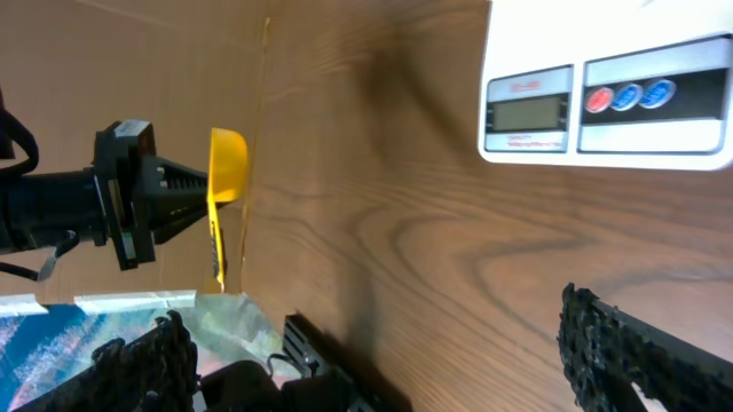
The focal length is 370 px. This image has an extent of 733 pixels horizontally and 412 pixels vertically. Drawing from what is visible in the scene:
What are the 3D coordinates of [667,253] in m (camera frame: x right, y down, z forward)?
(0.163, 0.027, 0.198)

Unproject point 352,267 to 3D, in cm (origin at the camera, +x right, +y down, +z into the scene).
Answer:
(-1.3, 8.0, 47.5)

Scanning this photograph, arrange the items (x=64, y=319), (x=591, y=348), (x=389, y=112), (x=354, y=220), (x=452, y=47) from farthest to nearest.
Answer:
(x=64, y=319) > (x=354, y=220) > (x=389, y=112) > (x=452, y=47) > (x=591, y=348)

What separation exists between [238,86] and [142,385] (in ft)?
2.913

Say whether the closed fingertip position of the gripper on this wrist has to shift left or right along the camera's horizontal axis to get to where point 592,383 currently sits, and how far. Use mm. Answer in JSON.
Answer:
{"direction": "right", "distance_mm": 47}

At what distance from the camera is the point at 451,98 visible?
34.5 centimetres

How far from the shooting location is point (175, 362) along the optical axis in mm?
91

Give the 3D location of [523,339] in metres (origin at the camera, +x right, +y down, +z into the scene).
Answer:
(0.116, 0.097, 0.265)

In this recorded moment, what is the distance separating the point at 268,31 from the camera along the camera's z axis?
895mm

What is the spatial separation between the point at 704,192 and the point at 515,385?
17.0cm

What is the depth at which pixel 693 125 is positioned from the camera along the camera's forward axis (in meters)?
0.179

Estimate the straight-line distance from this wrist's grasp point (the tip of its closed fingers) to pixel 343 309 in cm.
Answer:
40.6

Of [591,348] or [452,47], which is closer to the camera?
[591,348]

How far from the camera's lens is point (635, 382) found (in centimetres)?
6.5

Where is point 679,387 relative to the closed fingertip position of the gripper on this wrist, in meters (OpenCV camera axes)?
(0.052, -0.005, -0.035)

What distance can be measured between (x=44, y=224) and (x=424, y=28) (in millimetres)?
376

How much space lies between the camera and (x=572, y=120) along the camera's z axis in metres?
0.230

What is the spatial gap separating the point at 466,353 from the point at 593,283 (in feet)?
0.405

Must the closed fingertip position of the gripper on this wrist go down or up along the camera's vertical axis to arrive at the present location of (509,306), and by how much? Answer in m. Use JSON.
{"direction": "down", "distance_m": 0.042}

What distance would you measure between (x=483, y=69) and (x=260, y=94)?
720 millimetres

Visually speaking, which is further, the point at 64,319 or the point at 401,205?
the point at 64,319

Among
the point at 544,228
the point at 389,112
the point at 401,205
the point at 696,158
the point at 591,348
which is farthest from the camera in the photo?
the point at 389,112

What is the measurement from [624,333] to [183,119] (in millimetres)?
894

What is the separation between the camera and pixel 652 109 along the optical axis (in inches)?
7.62

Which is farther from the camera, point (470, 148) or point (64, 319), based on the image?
point (64, 319)

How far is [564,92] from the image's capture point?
9.19 inches

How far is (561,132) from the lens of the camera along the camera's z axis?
0.236 metres
